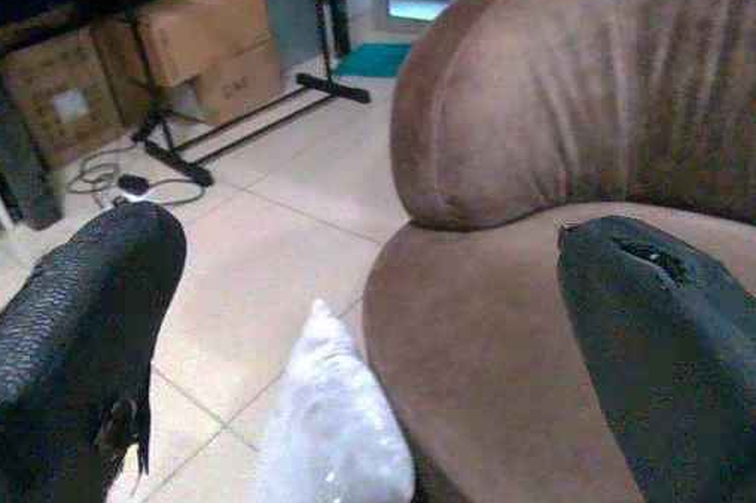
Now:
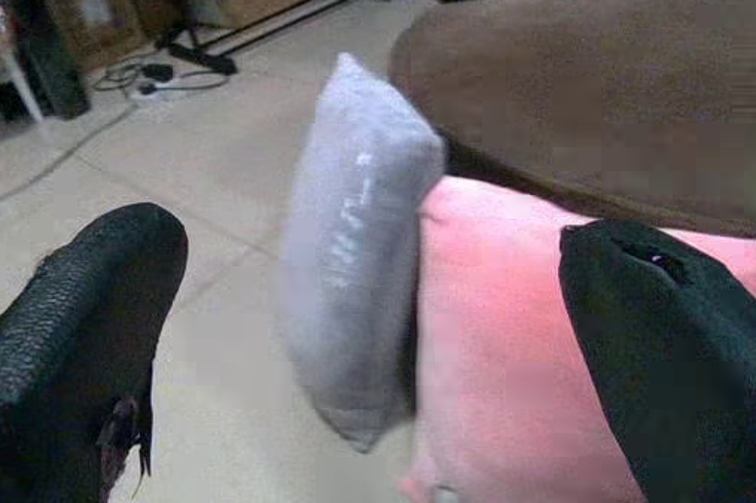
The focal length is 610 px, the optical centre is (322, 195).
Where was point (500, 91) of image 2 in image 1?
[473, 413]
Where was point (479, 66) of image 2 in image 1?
[453, 369]
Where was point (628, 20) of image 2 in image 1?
hidden
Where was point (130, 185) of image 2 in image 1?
hidden
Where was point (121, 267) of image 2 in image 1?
on the gripper
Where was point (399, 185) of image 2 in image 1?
out of view
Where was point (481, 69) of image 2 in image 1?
[455, 374]
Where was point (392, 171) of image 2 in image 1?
[363, 496]
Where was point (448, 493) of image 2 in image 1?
out of view
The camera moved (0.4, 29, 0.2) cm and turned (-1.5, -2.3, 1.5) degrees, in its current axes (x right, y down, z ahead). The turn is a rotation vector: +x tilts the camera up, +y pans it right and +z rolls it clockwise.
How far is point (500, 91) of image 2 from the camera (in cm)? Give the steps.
In image 1: (473, 413)
Lens distortion: small
With the camera's turn undone = (473, 413) rotated by (1.5, 2.3, -1.5) degrees = (503, 393)
Disparity in y = 393 - 91 = 302 px
Pixels from centre = 393 - 195 = 198 px
Depth = (focal length · move down - pixels from centre · move ahead) / disparity = (610 · 29 - 198 · 0.2) / 302 = (17690 - 39.6) / 302 = 17650.4 / 302 = 58.4 cm
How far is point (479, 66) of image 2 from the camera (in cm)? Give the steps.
In image 1: (453, 369)
Lens distortion: small
With the camera's turn undone = (453, 369) rotated by (1.5, 2.3, -1.5) degrees = (482, 350)
Disparity in y = 350 - 66 = 284 px
Pixels from centre = 350 - 195 = 155 px
Depth = (focal length · move down - pixels from centre · move ahead) / disparity = (610 · 29 - 155 · 0.2) / 284 = (17690 - 31) / 284 = 17659 / 284 = 62.2 cm
